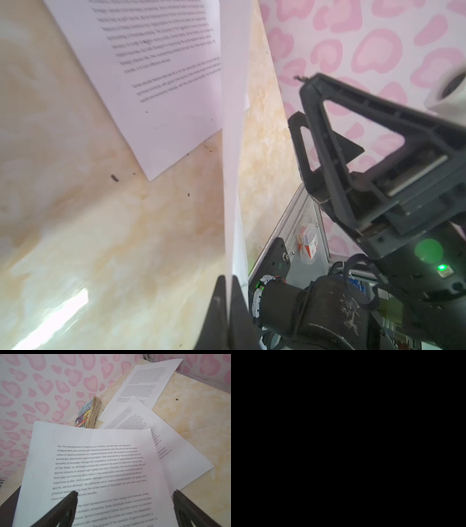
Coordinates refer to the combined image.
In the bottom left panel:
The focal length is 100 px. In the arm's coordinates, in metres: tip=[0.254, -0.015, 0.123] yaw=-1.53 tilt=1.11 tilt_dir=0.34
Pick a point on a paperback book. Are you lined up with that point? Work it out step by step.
Paperback book: at (88, 415)
Where the gripper would land if lowered vertically: (154, 500)
Offset right in the image ≈ -0.216 m
Offset up in the image ≈ 0.291 m
Image right, in the arm's axes = (cos(yaw), sin(yaw)) = (cos(-1.53), sin(-1.53)) = (0.041, -0.999)
Image up, in the arm's axes = (-sin(yaw), cos(yaw)) = (0.999, 0.041)
Move = offset right * image right + offset up * image up = -0.216 * (0.041, -0.999) + 0.291 * (0.999, 0.041) = (0.282, 0.228) m
Goal = tip + move = (0.254, -0.015) + (0.282, 0.228) = (0.536, 0.213) m
Length of the move = sqrt(0.282^2 + 0.228^2) = 0.363 m
Lined up (within 0.02 m)? 0.363 >= 0.02, so no
